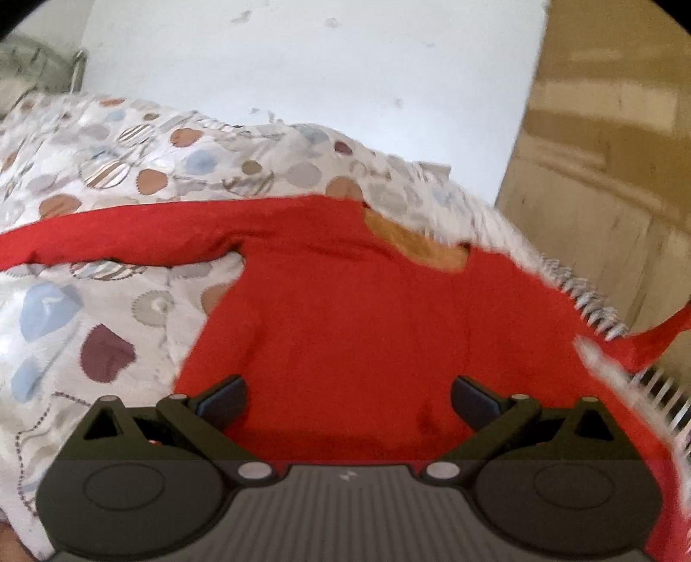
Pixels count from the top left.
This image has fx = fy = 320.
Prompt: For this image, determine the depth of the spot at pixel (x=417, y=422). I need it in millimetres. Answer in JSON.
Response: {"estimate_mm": 169}

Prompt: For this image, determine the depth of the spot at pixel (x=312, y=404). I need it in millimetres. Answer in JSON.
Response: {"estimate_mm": 166}

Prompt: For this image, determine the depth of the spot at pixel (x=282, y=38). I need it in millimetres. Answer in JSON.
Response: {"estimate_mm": 1014}

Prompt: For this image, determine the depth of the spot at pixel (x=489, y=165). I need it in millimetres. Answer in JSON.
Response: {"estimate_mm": 1339}

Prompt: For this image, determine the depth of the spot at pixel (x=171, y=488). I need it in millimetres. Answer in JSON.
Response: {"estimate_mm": 47}

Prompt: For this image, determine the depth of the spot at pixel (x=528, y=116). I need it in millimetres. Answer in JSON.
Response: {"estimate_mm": 1153}

